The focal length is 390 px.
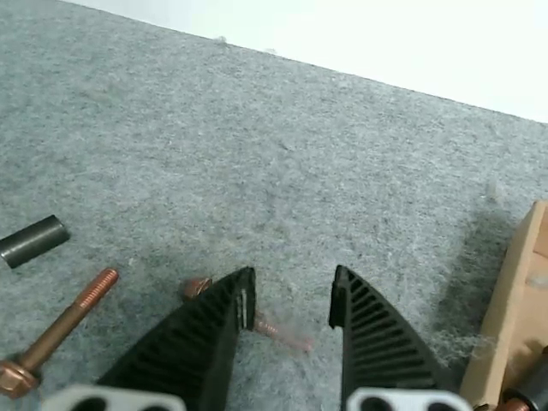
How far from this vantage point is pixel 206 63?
410mm

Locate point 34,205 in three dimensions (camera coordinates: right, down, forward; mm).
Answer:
(-160, 0, 249)

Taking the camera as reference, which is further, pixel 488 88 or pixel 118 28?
pixel 118 28

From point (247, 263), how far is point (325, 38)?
0.944ft

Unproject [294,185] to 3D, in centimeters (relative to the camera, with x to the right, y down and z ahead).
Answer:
(0.8, -1.5, 28.7)

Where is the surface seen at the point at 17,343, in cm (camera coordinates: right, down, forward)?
(-12.9, 6.7, 18.7)

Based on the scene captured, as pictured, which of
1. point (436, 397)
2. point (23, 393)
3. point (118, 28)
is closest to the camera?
point (436, 397)

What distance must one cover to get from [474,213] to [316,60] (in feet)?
0.81

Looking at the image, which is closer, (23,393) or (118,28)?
(23,393)

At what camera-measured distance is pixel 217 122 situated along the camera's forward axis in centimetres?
33.5

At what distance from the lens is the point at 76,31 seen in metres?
0.43

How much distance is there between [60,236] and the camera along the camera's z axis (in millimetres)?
225

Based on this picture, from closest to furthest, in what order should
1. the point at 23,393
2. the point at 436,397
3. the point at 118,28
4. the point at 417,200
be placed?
the point at 436,397 < the point at 23,393 < the point at 417,200 < the point at 118,28

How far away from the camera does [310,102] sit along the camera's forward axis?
37.5cm

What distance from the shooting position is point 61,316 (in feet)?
0.63

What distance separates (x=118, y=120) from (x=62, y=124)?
43 millimetres

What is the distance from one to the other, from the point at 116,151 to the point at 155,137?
0.03m

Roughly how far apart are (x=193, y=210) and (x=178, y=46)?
25.6 centimetres

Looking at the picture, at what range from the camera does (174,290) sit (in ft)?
0.71

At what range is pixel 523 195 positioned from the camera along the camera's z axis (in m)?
0.31

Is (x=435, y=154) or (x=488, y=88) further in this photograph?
(x=488, y=88)

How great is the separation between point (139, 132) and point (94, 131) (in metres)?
0.04

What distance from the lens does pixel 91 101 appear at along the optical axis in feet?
1.11
